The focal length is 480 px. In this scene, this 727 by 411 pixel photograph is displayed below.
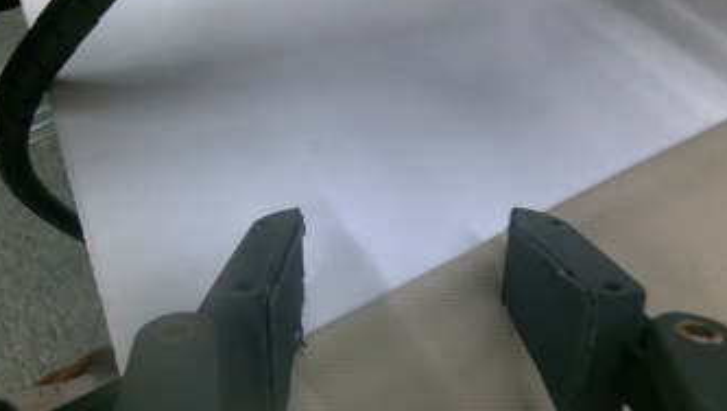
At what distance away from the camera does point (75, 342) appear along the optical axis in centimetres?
85.1

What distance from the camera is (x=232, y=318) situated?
7.0 centimetres

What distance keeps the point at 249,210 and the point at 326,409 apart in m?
0.05

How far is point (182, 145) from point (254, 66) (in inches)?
1.47

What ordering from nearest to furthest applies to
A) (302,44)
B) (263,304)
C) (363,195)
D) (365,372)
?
(263,304), (365,372), (363,195), (302,44)

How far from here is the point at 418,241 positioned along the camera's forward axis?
0.393ft

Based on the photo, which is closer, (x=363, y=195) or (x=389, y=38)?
(x=363, y=195)

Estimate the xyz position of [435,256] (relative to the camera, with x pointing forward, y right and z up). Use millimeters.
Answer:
(117, 18, -13)

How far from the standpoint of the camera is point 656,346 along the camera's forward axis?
64 mm

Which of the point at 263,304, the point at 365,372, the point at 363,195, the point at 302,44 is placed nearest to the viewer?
the point at 263,304

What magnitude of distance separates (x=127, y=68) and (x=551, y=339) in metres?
0.15

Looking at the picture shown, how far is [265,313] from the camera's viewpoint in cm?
7.0

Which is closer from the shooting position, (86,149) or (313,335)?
(313,335)

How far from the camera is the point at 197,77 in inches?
5.96

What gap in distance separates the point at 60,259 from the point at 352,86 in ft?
3.26

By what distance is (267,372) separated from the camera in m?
0.07

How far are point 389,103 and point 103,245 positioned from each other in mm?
88

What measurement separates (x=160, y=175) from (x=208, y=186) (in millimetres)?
14

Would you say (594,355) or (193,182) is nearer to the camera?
(594,355)

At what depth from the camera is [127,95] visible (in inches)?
5.81

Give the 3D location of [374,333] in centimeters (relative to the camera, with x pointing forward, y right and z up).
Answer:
(10.3, 0.2, -2.8)

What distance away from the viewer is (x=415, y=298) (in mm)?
109

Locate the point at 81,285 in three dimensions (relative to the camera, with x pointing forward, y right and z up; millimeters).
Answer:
(906, -544, -154)
